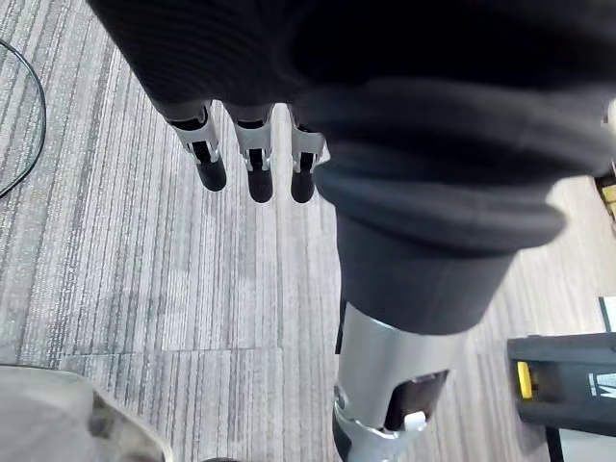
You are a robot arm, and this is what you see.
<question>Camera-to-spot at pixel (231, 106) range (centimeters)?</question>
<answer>~8.5 cm</answer>
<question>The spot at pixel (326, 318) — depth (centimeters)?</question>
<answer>~51.4 cm</answer>
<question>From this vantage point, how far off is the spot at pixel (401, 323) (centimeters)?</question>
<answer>~7.1 cm</answer>
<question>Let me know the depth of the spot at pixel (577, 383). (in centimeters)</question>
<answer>~93.9 cm</answer>
